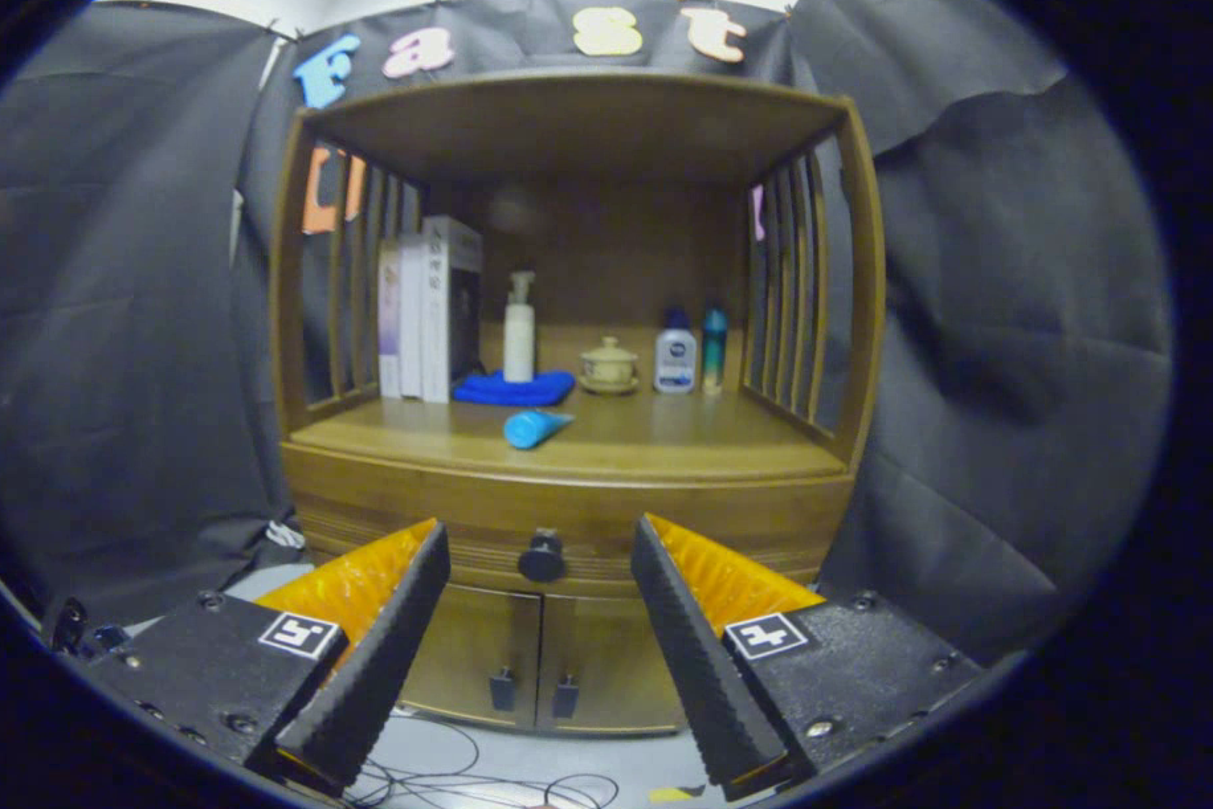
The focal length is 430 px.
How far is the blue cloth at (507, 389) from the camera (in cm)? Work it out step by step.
Physical size ≈ 15.0 cm
Opposite edges: (456, 389), (571, 389)
Size in the image = 571 - 456 = 115 px
Depth = focal length · physical size / size in the image = 430 · 15.0 / 115 = 56.1 cm
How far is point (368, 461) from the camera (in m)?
0.333
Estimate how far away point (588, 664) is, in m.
0.330
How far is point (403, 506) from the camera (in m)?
0.331
